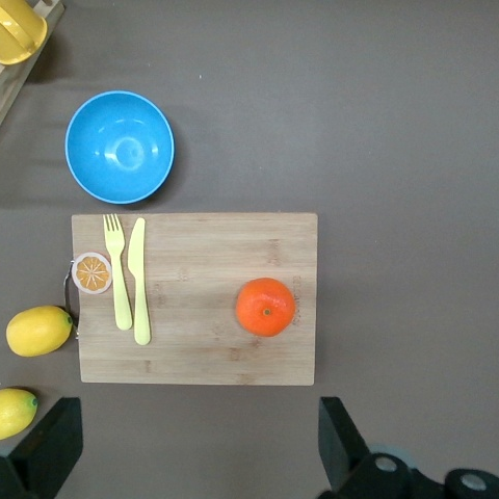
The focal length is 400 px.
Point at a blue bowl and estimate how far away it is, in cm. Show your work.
Location: (117, 142)
Endpoints: (120, 90), (120, 203)
Size in the image = 203 - 90 = 113 px
True size ~ 13.4 cm
Depth = focal length * true size / size in the image = 400 * 13.4 / 113 = 47.4 cm
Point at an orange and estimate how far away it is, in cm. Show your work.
Location: (266, 304)
Endpoints: (236, 307), (294, 307)
Size in the image = 294 - 236 = 58 px
True size ~ 7.2 cm
Depth = focal length * true size / size in the image = 400 * 7.2 / 58 = 49.7 cm
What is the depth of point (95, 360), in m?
0.565
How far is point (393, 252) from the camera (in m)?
0.542
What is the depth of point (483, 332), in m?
0.550
